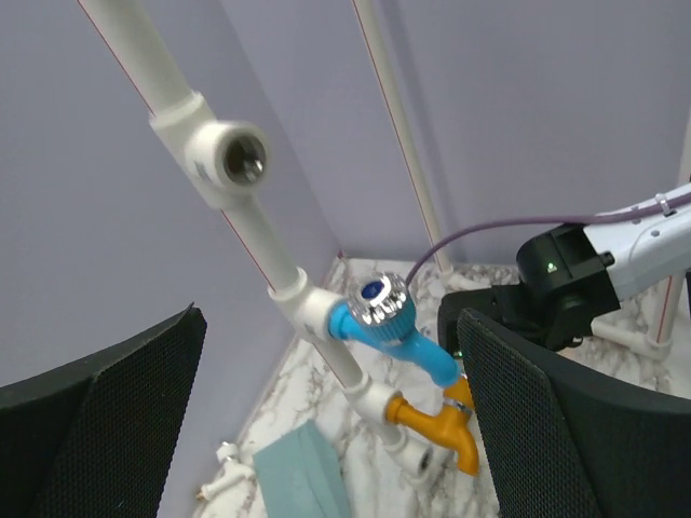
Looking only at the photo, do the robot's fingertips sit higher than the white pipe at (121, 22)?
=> No.
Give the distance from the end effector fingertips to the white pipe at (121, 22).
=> Approximately 20.3 centimetres.
